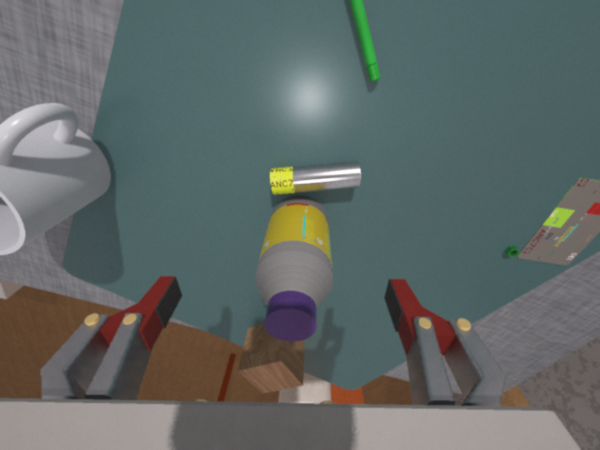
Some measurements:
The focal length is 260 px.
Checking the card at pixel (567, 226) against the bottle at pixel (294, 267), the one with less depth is the bottle.
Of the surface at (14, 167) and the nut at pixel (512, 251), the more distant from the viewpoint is the nut at pixel (512, 251).
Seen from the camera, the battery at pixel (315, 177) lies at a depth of 7.9 inches.
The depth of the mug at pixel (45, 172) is 6.7 inches.
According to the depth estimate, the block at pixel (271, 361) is 11.1 inches from the camera.
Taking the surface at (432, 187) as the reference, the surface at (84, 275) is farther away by 3.0 inches.
